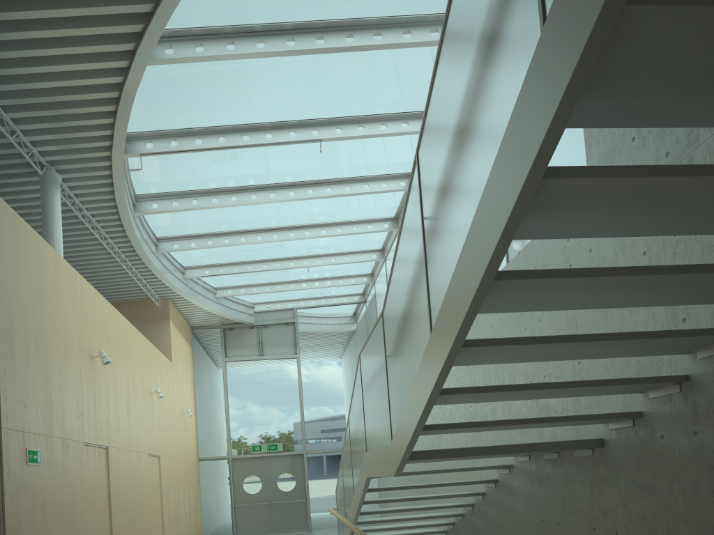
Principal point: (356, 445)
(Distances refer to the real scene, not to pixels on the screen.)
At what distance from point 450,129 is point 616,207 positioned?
2.73 ft

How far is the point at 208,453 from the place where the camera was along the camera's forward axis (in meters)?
15.7

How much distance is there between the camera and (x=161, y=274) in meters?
11.1

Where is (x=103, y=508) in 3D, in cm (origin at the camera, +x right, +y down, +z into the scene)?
(-325, 83, 760)

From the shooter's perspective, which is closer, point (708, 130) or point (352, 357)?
point (708, 130)

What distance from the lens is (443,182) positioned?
8.73 ft

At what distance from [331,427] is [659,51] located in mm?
14622

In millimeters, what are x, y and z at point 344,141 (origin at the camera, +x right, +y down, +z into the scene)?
(-180, -4221, 8247)

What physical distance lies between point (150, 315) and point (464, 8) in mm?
11672

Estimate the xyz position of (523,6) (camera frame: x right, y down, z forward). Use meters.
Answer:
(0.49, -1.28, 1.73)

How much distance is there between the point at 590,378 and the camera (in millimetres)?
4506

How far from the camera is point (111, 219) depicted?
28.4ft

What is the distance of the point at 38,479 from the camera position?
5.63 m

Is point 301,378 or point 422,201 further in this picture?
point 301,378

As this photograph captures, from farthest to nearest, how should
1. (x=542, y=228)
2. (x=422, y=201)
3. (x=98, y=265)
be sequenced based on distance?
(x=98, y=265)
(x=422, y=201)
(x=542, y=228)

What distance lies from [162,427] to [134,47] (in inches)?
281

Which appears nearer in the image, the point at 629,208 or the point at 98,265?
the point at 629,208

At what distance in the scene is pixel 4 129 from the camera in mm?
6101

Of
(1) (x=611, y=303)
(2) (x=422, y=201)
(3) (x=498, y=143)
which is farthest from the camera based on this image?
(2) (x=422, y=201)

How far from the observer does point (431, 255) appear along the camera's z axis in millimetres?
2936

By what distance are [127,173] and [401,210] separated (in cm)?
487

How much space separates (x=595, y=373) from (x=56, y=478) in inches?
205

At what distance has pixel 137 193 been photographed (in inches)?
351
